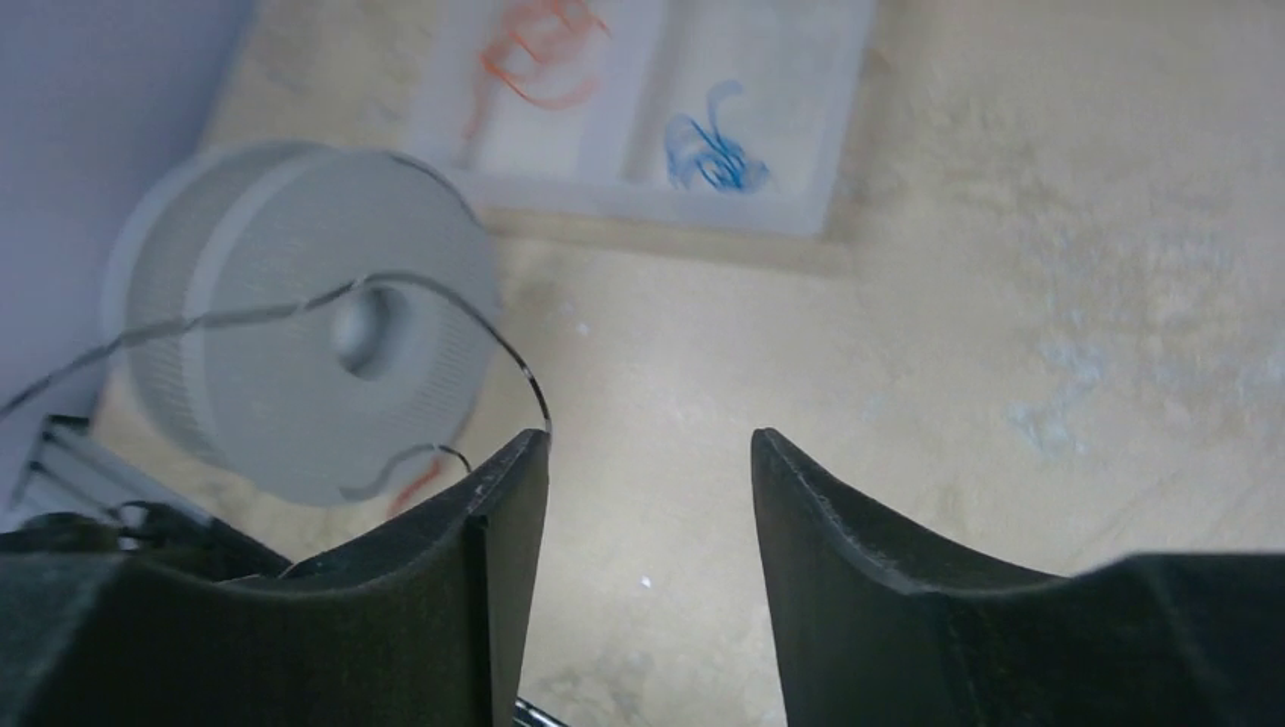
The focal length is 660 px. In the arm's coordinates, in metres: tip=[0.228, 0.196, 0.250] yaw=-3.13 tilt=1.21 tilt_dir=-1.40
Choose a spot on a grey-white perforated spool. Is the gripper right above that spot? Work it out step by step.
Grey-white perforated spool: pixel (314, 393)
Going straight down, the gripper lands at: (818, 512)
Gap right in the image ≈ -0.229 m
Gap up in the image ≈ 0.058 m
Image right, in the arm's axes = (cos(yaw), sin(yaw)) = (cos(-3.13), sin(-3.13)) = (-1.000, -0.012)
Image up, in the arm's axes = (-sin(yaw), cos(yaw)) = (0.012, -1.000)
Move = gap right × image right + gap up × image up = -0.229 × (-1.000, -0.012) + 0.058 × (0.012, -1.000) = (0.230, -0.055) m
Goal = tip + move = (0.228, 0.196) + (0.230, -0.055) = (0.458, 0.141) m
Length of the move = √(0.230² + (-0.055)²) = 0.236 m
Lined up (within 0.02 m)? 0.236 ≥ 0.02, so no
